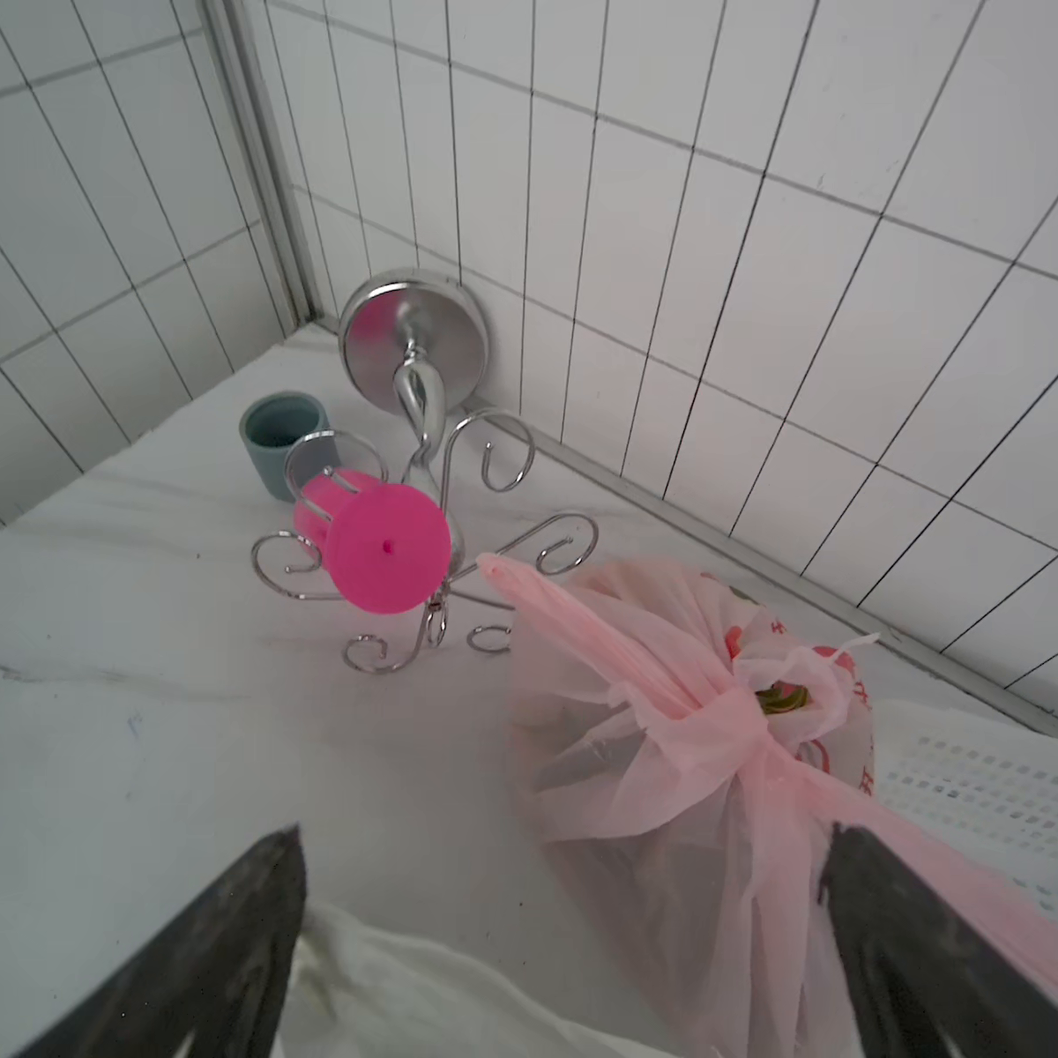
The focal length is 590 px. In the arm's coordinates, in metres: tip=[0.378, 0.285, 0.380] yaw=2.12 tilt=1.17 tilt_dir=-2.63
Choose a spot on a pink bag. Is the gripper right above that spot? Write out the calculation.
Pink bag: pixel (700, 732)
Where the gripper would land: (510, 1019)
Offset right in the picture ~ 0.078 m
Offset up in the picture ~ 0.089 m
Picture right, in the arm's axes = (cos(yaw), sin(yaw)) = (cos(2.12), sin(2.12)) = (-0.522, 0.853)
Picture up, in the arm's axes = (-sin(yaw), cos(yaw)) = (-0.853, -0.522)
Move = offset right * picture right + offset up * picture up = 0.078 * (-0.522, 0.853) + 0.089 * (-0.853, -0.522) = (-0.117, 0.020) m
New position = tip + move = (0.378, 0.285) + (-0.117, 0.020) = (0.261, 0.305) m
Distance to move = sqrt((-0.117)**2 + 0.020**2) = 0.119 m
Lined up (within 0.02 m)? 0.119 >= 0.02, so no
